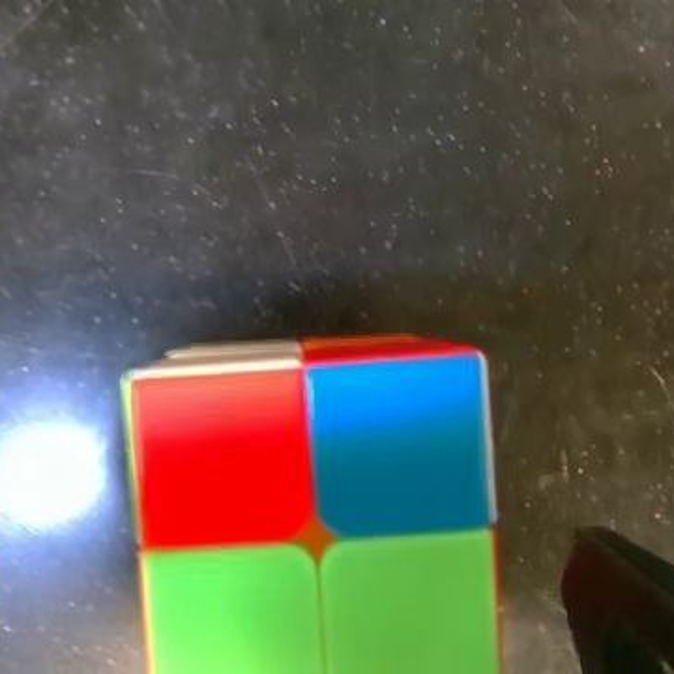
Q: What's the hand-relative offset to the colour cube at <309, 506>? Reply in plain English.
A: The arm brings its fingertips to the colour cube at <309, 506> by translating the gripper 0.4 centimeters to the right, 1.4 centimeters up and 0.9 centimeters back.
